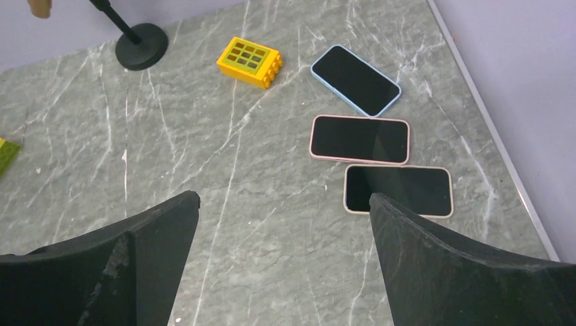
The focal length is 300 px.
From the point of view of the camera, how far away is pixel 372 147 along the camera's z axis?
454mm

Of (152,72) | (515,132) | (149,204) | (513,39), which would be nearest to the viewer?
(513,39)

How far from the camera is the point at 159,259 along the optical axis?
10.9 cm

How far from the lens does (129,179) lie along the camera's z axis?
20.18 inches

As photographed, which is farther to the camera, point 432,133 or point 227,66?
point 227,66

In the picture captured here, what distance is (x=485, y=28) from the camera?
0.45 metres

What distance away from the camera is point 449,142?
0.45 meters

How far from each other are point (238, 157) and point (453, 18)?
1.476 feet

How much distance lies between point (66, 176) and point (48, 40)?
1.004 ft

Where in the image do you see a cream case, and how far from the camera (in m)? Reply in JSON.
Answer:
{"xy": [399, 189], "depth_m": 0.429}

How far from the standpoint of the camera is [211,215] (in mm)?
468

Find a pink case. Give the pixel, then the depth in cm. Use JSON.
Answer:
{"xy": [360, 139], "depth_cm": 46.1}

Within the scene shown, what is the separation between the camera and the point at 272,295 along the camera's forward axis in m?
0.42

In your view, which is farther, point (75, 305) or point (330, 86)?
point (330, 86)

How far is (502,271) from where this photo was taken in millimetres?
53

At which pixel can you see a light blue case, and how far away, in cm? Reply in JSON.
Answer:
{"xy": [355, 79], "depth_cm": 49.5}

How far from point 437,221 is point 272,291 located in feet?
0.83

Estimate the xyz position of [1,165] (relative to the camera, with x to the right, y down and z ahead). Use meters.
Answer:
(-0.552, 0.007, 0.553)

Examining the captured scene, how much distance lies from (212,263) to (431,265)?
415mm

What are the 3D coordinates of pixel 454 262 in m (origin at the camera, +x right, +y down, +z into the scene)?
(0.038, 0.024, 0.070)
